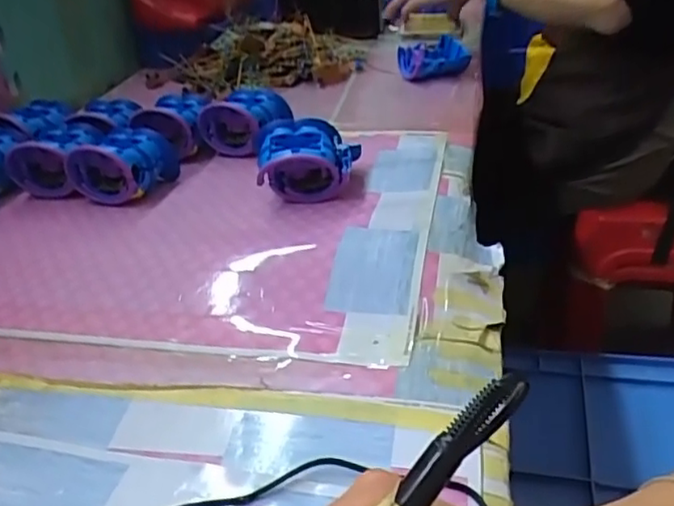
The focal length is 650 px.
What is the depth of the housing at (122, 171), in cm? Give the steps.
Opposite edges: (74, 187), (173, 145)
Physical span ~ 11.8 cm
Apparent span = sqrt((173 - 74)**2 + (187 - 145)**2) = 108 px
Depth = focal length * physical span / apparent span = 650 * 11.8 / 108 = 71.0 cm
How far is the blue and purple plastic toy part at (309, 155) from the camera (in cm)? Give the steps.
Opposite edges: (256, 150), (362, 150)
Physical span ~ 11.0 cm
Apparent span = 362 - 256 = 106 px
Depth = focal length * physical span / apparent span = 650 * 11.0 / 106 = 67.5 cm
